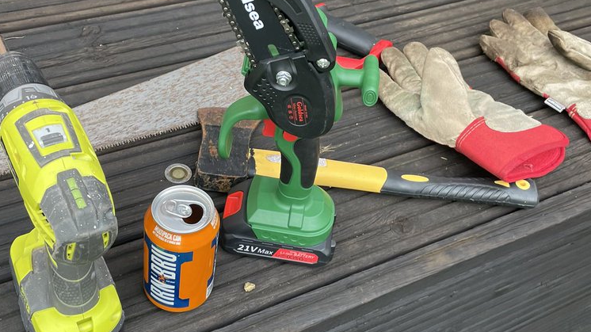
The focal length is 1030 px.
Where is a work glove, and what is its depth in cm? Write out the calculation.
Location: (465, 114)
Edge pixels: (381, 57), (552, 167)
Span in pixels = √((552 − 381)² + (167 − 57)²) = 203 px
Real span ≈ 22.5 cm
Depth = focal length × real span / span in pixels = 1030 × 22.5 / 203 = 114.2 cm
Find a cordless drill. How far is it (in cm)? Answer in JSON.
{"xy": [56, 216], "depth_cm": 78.4}
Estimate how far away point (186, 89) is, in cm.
119.2
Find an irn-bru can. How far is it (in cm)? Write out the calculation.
Location: (180, 248)
Edge pixels: (176, 311), (184, 185)
Span in pixels = √((184 − 176)² + (311 − 185)²) = 126 px
Real span ≈ 11.1 cm
Depth = focal length × real span / span in pixels = 1030 × 11.1 / 126 = 90.7 cm
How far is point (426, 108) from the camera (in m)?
1.152
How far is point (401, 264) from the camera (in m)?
1.017
